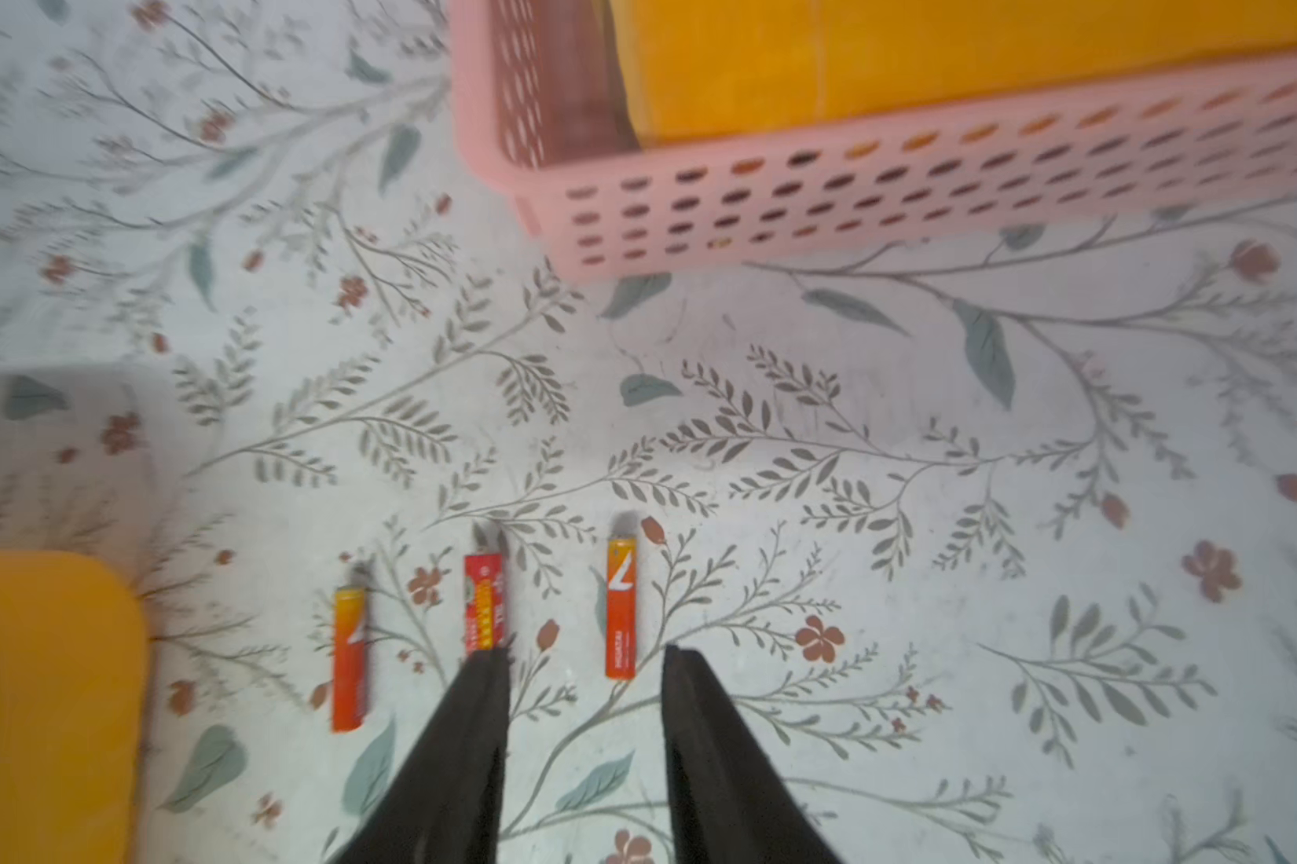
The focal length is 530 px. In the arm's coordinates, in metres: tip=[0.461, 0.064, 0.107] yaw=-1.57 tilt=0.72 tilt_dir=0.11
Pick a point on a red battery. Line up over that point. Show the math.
Red battery: at (482, 567)
Going straight down, the gripper lands at: (610, 610)
Offset right in the picture ≈ -0.044 m
Offset up in the picture ≈ 0.012 m
Picture right, in the arm's axes = (cos(yaw), sin(yaw)) = (cos(-1.57), sin(-1.57)) = (0.001, -1.000)
Picture up, in the arm's axes = (-sin(yaw), cos(yaw)) = (1.000, 0.001)
Move = offset right × picture right + offset up × picture up = -0.044 × (0.001, -1.000) + 0.012 × (1.000, 0.001) = (0.012, 0.044) m
New position = tip + move = (0.461, 0.064) + (0.012, 0.044) = (0.473, 0.108) m
Distance to move = √(0.012² + 0.044²) = 0.046 m
Lined up before moving (within 0.02 m)? 0.046 ≥ 0.02, so no
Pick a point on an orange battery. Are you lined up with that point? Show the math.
Orange battery: at (624, 544)
Going straight down, the gripper lands at: (610, 610)
Offset right in the picture ≈ 0.004 m
Offset up in the picture ≈ 0.020 m
Picture right, in the arm's axes = (cos(yaw), sin(yaw)) = (cos(-1.57), sin(-1.57)) = (0.001, -1.000)
Picture up, in the arm's axes = (-sin(yaw), cos(yaw)) = (1.000, 0.001)
Move = offset right × picture right + offset up × picture up = 0.004 × (0.001, -1.000) + 0.020 × (1.000, 0.001) = (0.020, -0.004) m
New position = tip + move = (0.461, 0.064) + (0.020, -0.004) = (0.481, 0.060) m
Distance to move = √(0.020² + (-0.004)²) = 0.02040 m
Lined up (within 0.02 m)? 0.02040 ≥ 0.02, so no
